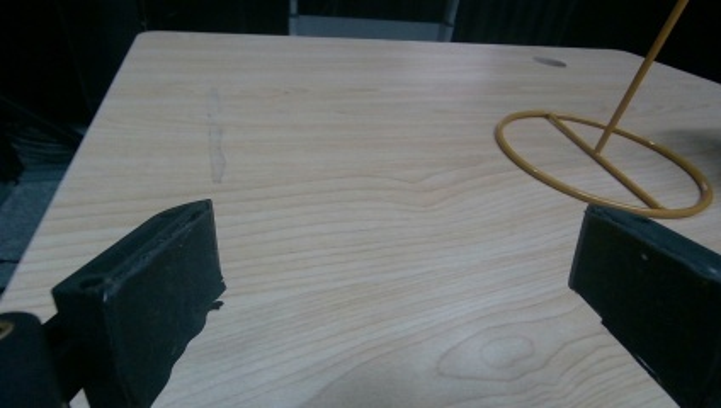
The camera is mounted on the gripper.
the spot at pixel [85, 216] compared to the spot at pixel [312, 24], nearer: spot at pixel [85, 216]
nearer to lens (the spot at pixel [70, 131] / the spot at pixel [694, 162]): spot at pixel [694, 162]
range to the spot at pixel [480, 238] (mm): 204
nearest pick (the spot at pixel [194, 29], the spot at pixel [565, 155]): spot at pixel [565, 155]
